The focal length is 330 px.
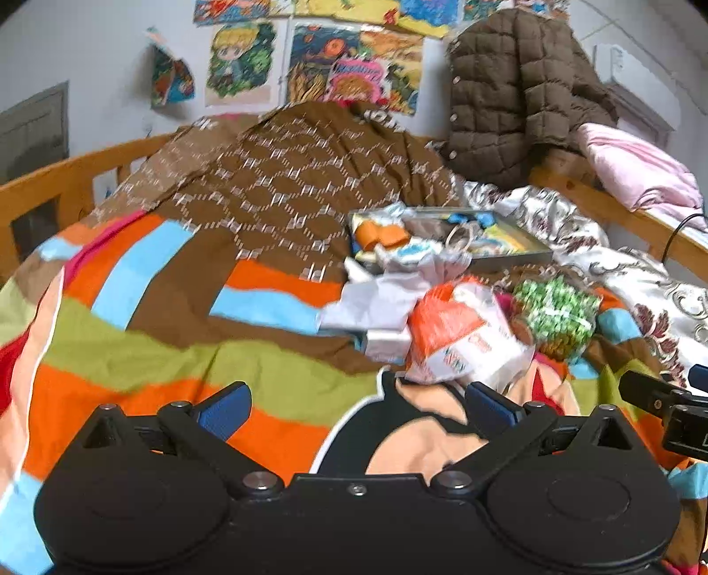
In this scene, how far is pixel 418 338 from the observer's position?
355mm

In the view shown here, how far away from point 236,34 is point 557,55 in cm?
114.4

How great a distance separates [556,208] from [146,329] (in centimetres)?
84.9

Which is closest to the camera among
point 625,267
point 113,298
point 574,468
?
point 574,468

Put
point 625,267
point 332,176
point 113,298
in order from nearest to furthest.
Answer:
1. point 113,298
2. point 625,267
3. point 332,176

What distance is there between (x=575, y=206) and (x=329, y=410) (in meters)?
0.771

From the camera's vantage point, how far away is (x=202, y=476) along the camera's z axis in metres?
0.056

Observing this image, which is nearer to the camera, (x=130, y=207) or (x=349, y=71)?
(x=130, y=207)

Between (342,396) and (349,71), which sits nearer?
(342,396)

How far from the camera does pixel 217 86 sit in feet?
3.310

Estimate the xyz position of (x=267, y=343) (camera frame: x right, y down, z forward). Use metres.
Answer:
(-0.083, 0.035, 0.292)

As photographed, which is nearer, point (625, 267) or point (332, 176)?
point (625, 267)

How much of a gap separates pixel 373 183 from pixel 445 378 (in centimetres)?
57.1

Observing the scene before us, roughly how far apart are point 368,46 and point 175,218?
113.2cm

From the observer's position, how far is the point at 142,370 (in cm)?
22.4

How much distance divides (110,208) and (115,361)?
0.400 m

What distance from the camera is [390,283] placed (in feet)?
1.293

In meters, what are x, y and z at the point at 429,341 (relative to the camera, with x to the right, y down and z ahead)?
(0.074, 0.038, 0.343)

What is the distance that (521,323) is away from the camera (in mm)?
386

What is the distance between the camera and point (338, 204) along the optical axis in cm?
70.7

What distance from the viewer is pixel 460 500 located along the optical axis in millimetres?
54

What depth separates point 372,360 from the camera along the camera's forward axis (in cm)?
35.1

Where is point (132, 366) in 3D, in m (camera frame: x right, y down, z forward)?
(-0.187, 0.050, 0.225)
